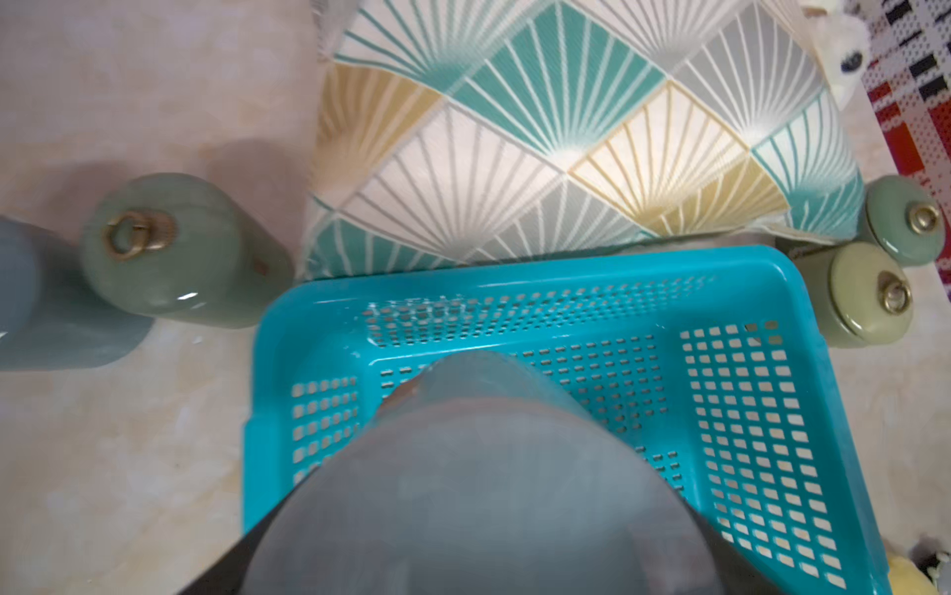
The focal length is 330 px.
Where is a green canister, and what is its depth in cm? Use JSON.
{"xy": [180, 259], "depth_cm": 18.3}
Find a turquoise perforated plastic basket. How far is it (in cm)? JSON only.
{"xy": [681, 341], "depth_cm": 31.1}
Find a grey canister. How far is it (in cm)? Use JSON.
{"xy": [87, 329], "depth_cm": 20.4}
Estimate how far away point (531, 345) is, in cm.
29.8
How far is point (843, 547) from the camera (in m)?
0.218
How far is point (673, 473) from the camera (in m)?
0.298
